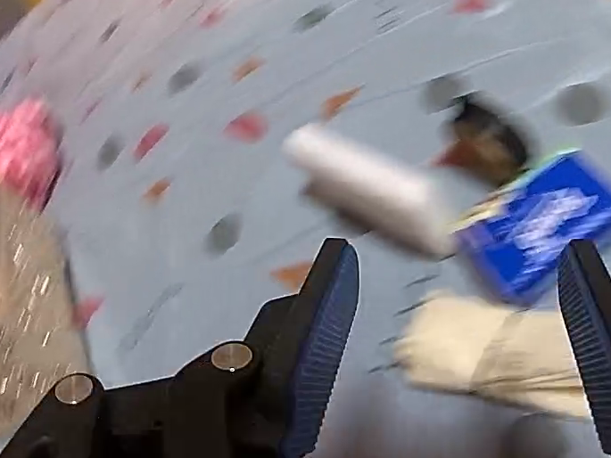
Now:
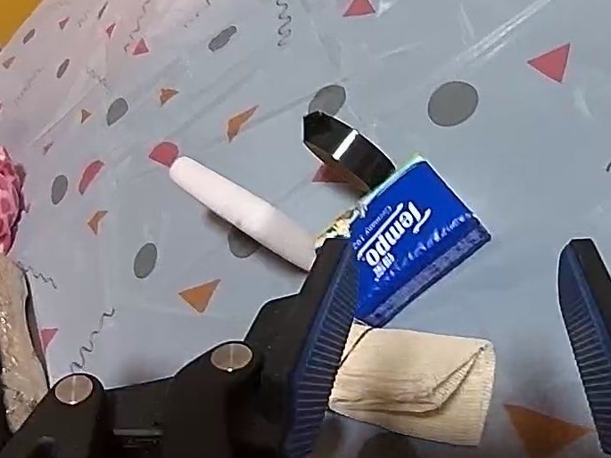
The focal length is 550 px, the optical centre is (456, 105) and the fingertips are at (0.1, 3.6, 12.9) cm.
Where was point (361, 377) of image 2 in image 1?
[524, 355]
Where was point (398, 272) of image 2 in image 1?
[553, 255]
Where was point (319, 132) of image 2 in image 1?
[472, 114]
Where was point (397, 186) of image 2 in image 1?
[551, 173]
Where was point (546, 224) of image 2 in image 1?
out of view
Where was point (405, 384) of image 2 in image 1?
[555, 364]
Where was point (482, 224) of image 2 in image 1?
out of view
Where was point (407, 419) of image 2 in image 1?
[557, 399]
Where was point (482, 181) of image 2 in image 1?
out of view
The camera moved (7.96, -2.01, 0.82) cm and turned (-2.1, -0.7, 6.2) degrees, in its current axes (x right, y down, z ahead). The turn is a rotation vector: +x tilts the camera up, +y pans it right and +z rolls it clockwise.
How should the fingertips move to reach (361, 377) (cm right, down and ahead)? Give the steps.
In image 1: (524, 355)
Lens distortion: too large to triangulate
Depth ≈ 20.7 cm
Right of the camera ≈ -4.0 cm
Down from the camera ≈ 11.3 cm
From the fingertips = (right, down, depth) - fingertips = (-4.0, 11.3, 20.7) - (0.1, 3.6, 12.9) = (-4.1, 7.7, 7.8) cm
Between the fingers? no
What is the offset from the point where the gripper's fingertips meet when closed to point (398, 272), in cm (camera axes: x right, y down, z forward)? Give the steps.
In image 1: (553, 255)
Lens distortion: small
Corrected for the turn = (553, 255) rotated by (2.1, 0.7, -6.2) degrees = (574, 222)
Disparity in x = 574 - 398 = 176 px
Pixels from centre = 574 - 456 = 118 px
Depth = (focal length · move right - pixels from centre · move ahead) / disparity = (550 · 7.96 - 118 · 0.82) / 176 = (4378 - 96.76) / 176 = 4281.24 / 176 = 24.3 cm
Right of the camera ≈ -2.7 cm
Down from the camera ≈ 7.6 cm
From the fingertips = (right, down, depth) - fingertips = (-2.7, 7.6, 24.3) - (0.1, 3.6, 12.9) = (-2.8, 4.0, 11.4) cm
Between the fingers? no
